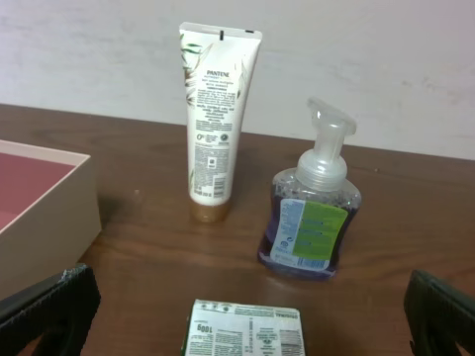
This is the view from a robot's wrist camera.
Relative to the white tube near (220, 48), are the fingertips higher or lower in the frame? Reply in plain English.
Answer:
The fingertips are lower in the frame.
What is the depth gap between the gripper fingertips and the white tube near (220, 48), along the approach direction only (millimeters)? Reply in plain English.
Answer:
The along-axis distance from the fingertips to the white tube near (220, 48) works out to 247 millimeters.
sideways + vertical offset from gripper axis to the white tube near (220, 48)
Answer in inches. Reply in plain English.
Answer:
The in-plane displacement from the gripper axis to the white tube near (220, 48) amounts to 1.0 inches to the left and 2.2 inches up.
